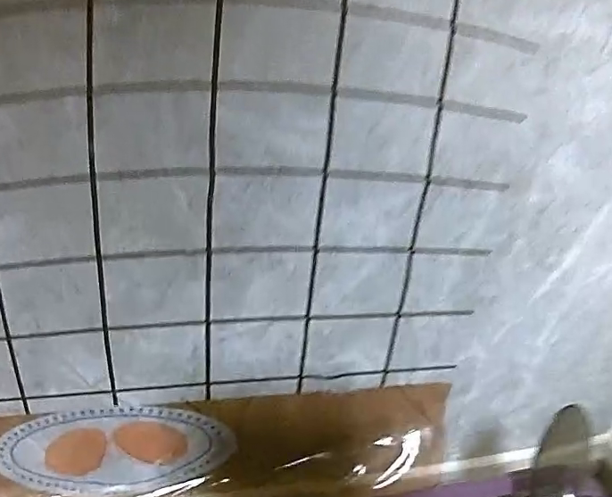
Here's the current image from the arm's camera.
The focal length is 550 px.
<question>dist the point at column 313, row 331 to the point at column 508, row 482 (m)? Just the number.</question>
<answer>0.103</answer>
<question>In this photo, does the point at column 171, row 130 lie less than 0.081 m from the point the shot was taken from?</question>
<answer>Nope</answer>
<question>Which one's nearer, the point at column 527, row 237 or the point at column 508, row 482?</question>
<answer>point at column 508, row 482</answer>
